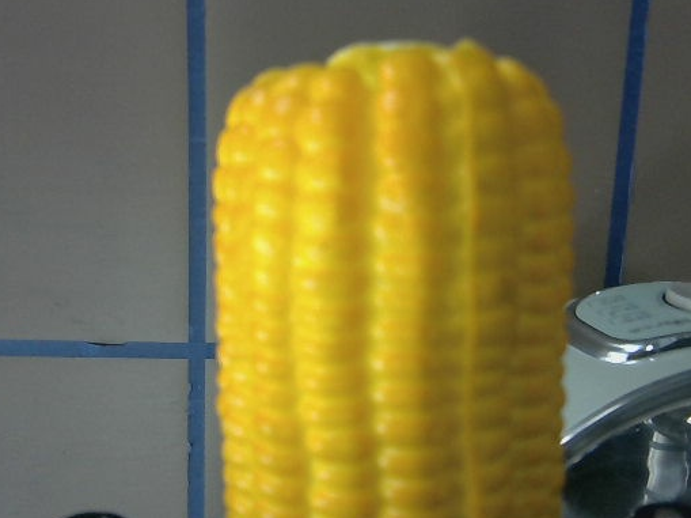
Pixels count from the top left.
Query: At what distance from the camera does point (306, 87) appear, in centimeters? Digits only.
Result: 8.3
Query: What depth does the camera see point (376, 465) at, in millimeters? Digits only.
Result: 84
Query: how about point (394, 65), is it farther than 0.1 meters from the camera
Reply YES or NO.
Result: NO.
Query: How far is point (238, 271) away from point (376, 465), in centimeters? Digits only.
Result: 3.3
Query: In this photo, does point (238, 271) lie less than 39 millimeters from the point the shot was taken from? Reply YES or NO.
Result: NO.
